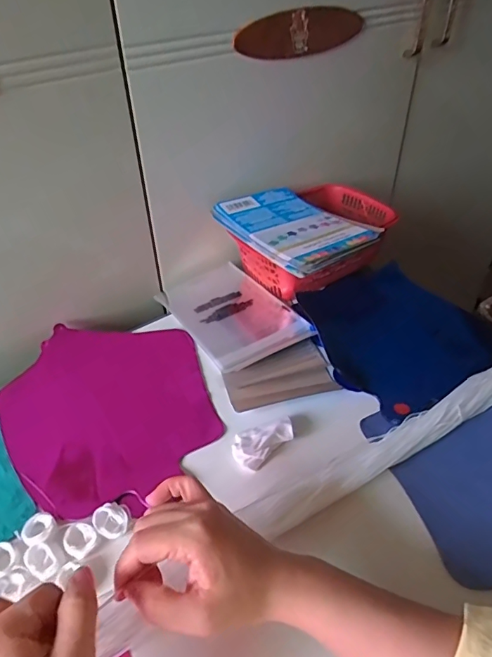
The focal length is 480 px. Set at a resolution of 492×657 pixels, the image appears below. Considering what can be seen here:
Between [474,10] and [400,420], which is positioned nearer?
[400,420]

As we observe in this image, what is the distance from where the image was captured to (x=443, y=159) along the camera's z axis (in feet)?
2.904

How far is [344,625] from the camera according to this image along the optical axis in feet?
0.929

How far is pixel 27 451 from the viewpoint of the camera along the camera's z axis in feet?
1.488

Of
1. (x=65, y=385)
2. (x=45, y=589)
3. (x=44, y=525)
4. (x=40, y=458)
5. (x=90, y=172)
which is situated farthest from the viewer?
(x=90, y=172)

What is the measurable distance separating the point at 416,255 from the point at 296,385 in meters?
0.759

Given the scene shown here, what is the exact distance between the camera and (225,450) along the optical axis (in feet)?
1.492

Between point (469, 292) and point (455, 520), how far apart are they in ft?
2.958

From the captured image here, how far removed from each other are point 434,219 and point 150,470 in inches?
33.56

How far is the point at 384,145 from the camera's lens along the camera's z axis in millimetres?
815

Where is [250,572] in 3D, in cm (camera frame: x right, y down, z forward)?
(0.3, 14.5, 28.3)

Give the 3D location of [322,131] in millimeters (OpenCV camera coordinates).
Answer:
(130, -332, 805)

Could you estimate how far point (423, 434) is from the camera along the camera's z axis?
44.1 centimetres

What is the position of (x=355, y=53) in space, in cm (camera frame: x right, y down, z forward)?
(16.3, -40.8, 70.8)

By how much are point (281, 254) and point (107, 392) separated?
23.9cm

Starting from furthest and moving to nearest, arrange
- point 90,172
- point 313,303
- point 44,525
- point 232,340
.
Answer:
point 232,340 > point 90,172 > point 313,303 > point 44,525

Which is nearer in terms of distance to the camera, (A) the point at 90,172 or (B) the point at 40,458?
(B) the point at 40,458

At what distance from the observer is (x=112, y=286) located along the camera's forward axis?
73.4 centimetres

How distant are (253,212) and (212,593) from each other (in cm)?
45.6

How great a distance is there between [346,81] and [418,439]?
1.884ft

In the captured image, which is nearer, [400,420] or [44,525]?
[44,525]

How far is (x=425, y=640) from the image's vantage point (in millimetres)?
282

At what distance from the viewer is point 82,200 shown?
0.699 meters
